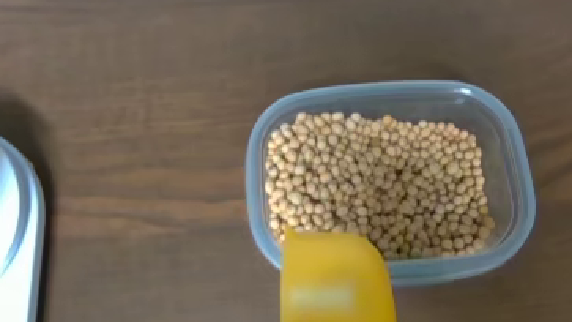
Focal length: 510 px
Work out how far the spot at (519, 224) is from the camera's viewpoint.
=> 28.1 cm
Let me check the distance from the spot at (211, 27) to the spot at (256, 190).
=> 19.0 cm
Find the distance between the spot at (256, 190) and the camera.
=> 29.4 cm
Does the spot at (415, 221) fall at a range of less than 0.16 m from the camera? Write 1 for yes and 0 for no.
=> 0
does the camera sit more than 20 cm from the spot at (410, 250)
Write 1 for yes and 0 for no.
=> 1
